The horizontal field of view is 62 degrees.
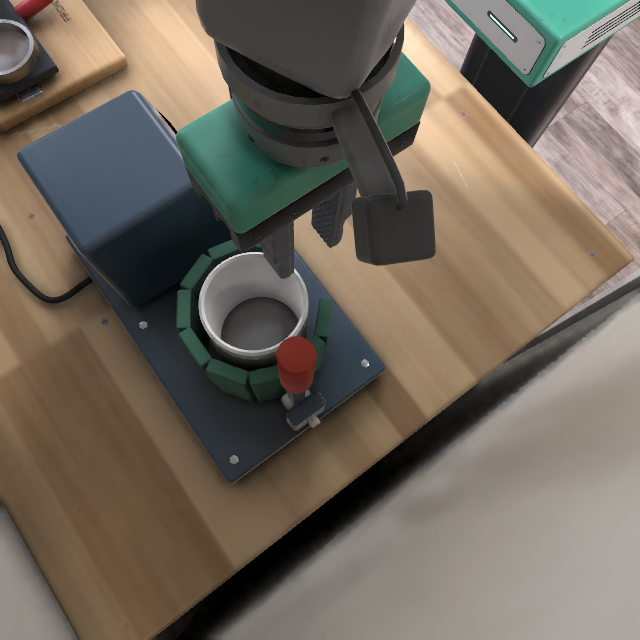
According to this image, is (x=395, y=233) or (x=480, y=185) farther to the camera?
(x=480, y=185)

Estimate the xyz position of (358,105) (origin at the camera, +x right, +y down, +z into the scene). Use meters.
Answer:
(0.013, -0.070, 0.174)

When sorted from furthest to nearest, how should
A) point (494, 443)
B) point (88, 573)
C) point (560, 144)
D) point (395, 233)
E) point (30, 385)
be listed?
point (560, 144)
point (30, 385)
point (88, 573)
point (494, 443)
point (395, 233)

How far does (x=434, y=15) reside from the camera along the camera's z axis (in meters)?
1.771

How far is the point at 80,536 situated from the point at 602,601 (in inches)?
17.26

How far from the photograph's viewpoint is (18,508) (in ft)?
1.481

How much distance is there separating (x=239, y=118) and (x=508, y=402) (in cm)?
37.5

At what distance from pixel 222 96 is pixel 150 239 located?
0.257 m

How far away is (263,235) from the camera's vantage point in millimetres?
263

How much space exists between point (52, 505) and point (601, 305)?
640mm

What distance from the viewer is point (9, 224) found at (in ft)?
1.722

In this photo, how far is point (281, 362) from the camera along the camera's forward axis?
285 mm

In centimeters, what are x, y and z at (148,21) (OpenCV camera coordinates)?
(-19.4, -33.7, 60.3)

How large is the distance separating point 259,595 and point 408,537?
0.810 ft

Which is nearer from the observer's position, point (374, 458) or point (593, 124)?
point (374, 458)

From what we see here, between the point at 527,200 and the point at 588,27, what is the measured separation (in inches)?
9.27

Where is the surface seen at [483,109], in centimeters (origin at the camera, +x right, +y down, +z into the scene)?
(18.0, -23.2, 58.9)

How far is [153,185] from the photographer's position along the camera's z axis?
37.7cm

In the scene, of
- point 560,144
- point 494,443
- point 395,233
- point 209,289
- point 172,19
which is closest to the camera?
point 395,233

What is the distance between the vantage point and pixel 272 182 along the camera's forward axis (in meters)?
0.226

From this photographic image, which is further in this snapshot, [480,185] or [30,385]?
[480,185]

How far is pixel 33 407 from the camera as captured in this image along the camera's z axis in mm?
476

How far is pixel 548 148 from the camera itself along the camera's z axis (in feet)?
5.384
